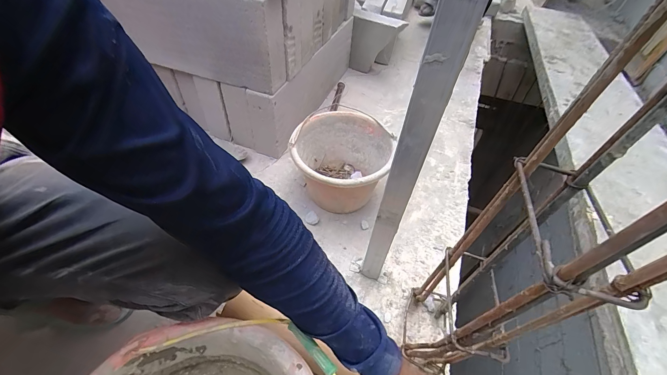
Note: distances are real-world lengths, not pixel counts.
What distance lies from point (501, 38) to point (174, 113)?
6.218 feet

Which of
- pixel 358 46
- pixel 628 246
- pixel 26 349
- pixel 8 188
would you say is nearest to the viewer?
pixel 628 246

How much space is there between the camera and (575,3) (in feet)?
5.511

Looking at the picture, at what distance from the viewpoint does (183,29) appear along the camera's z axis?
671 millimetres

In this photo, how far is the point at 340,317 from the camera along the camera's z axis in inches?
12.76

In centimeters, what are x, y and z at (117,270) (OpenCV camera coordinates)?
(-23.6, 9.1, 32.8)

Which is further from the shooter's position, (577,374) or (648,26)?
(577,374)

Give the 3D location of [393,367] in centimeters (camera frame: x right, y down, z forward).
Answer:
(6.7, 20.0, 33.5)

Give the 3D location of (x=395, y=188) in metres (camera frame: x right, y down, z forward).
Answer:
(0.087, 0.002, 0.424)

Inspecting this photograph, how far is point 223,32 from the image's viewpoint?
0.642m

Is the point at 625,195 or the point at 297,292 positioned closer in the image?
the point at 297,292

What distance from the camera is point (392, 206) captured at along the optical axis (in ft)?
1.473

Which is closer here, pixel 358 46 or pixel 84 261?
pixel 84 261

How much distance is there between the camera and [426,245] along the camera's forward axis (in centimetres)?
68.9

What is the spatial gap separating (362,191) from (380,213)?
175mm

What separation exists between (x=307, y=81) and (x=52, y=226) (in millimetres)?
681

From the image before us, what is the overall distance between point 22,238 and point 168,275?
167 millimetres

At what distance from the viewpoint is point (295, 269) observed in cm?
30.7

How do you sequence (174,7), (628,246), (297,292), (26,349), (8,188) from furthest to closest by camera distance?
(174,7)
(26,349)
(8,188)
(297,292)
(628,246)

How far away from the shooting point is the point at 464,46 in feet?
0.849

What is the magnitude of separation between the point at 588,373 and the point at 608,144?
142.6cm

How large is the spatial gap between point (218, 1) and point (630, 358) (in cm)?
93.3

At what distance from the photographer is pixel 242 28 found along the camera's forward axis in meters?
0.618
